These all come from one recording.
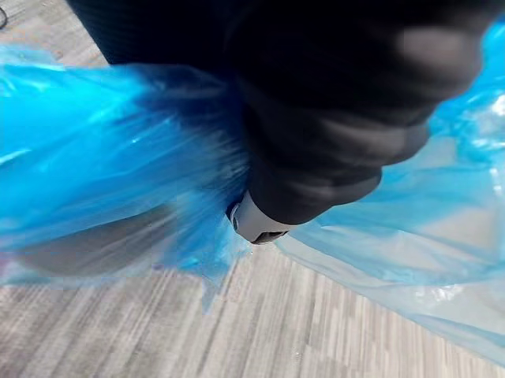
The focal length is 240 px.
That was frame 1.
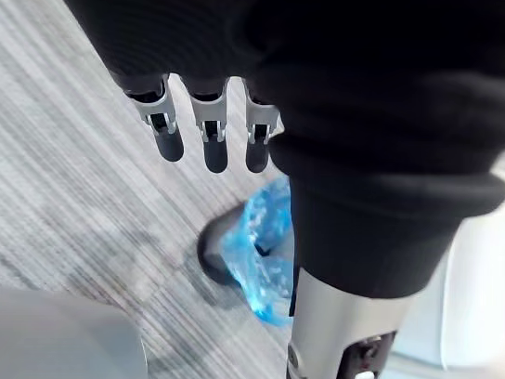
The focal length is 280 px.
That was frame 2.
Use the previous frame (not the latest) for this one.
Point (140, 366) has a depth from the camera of 49.7 centimetres.
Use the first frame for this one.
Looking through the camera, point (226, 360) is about 60.3 centimetres away.
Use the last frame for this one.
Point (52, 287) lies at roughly 44.6 centimetres from the camera.
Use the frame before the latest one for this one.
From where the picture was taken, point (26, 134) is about 11.2 centimetres away.
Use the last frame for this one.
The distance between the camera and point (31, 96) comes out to 49.8 centimetres.
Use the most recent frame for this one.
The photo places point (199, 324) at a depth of 52.0 centimetres.
